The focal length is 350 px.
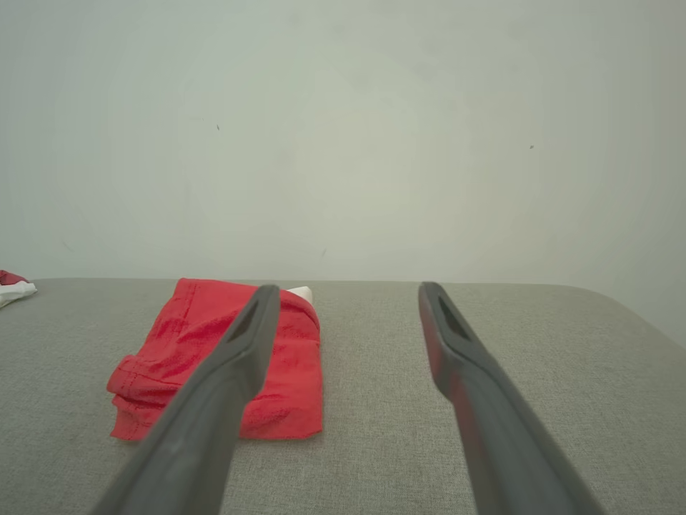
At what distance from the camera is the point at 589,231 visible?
635 millimetres

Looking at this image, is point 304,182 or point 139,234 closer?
point 304,182

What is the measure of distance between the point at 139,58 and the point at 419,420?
2.548 ft

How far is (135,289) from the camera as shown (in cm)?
55.2

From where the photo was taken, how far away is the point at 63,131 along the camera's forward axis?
2.413 ft

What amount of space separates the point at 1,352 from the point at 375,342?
41.7 cm

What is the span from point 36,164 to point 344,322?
0.788 m

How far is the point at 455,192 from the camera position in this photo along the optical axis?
25.75 inches

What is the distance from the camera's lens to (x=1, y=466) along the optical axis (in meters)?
0.252

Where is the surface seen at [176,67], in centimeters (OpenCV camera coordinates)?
(-30.2, -34.5, 67.1)

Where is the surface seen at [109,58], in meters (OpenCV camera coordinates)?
(-0.435, -0.371, 0.685)

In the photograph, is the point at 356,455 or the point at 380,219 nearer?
the point at 356,455

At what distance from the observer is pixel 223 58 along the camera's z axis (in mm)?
656

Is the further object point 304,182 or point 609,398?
point 304,182

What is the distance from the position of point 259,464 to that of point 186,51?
70.1 centimetres

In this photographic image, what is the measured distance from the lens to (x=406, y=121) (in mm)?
636

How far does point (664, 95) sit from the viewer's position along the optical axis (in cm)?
55.9
